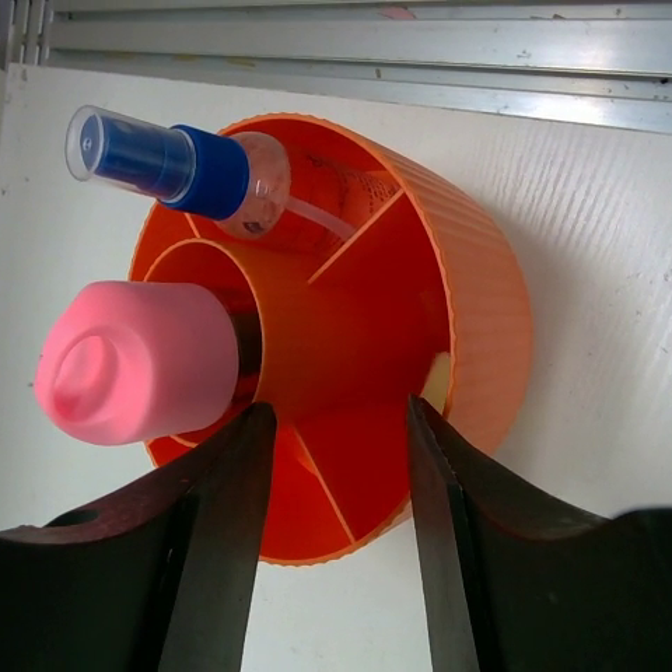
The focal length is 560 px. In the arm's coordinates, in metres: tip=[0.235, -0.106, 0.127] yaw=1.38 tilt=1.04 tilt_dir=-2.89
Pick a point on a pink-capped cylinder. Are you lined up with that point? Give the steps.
Pink-capped cylinder: at (140, 356)
Going straight down, the gripper lands at: (499, 387)
Gap right in the picture ≈ -0.025 m
Gap up in the picture ≈ 0.015 m
Picture right, in the arm's axes = (cos(yaw), sin(yaw)) = (cos(1.38), sin(1.38)) = (0.190, 0.982)
Picture up, in the arm's axes = (-sin(yaw), cos(yaw)) = (-0.982, 0.190)
Move = gap right · picture right + gap up · picture up = -0.025 · (0.190, 0.982) + 0.015 · (-0.982, 0.190) = (-0.019, -0.022) m
New position = tip + move = (0.235, -0.106) + (-0.019, -0.022) = (0.216, -0.128) m
Length of the move = √((-0.019)² + (-0.022)²) = 0.029 m
Lined up (within 0.02 m)? 0.029 ≥ 0.02, so no
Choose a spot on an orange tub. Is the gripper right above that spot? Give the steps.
Orange tub: at (427, 283)
Going straight down, the gripper lands at: (499, 387)
Gap right in the picture ≈ -0.015 m
Gap up in the picture ≈ 0.043 m
Picture right, in the arm's axes = (cos(yaw), sin(yaw)) = (cos(1.38), sin(1.38)) = (0.190, 0.982)
Picture up, in the arm's axes = (-sin(yaw), cos(yaw)) = (-0.982, 0.190)
Move = gap right · picture right + gap up · picture up = -0.015 · (0.190, 0.982) + 0.043 · (-0.982, 0.190) = (-0.045, -0.007) m
New position = tip + move = (0.235, -0.106) + (-0.045, -0.007) = (0.190, -0.113) m
Length of the move = √((-0.045)² + (-0.007)²) = 0.046 m
Lined up (within 0.02 m)? 0.046 ≥ 0.02, so no
